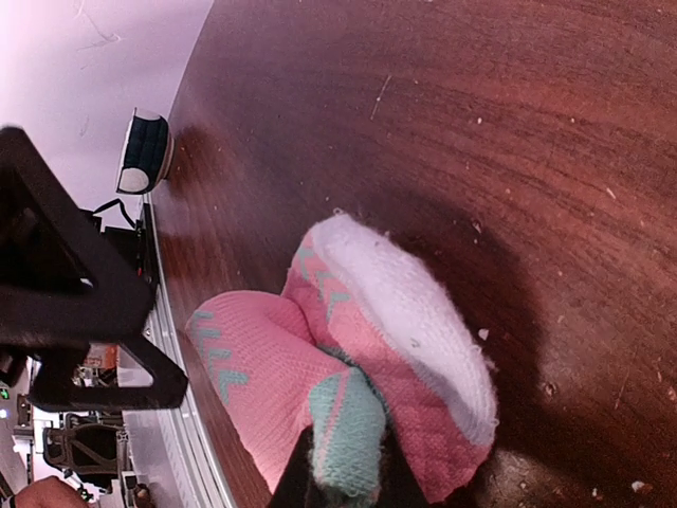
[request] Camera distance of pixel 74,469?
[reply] 58.1 inches
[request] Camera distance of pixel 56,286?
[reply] 2.8 inches
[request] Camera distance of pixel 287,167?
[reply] 6.1 inches
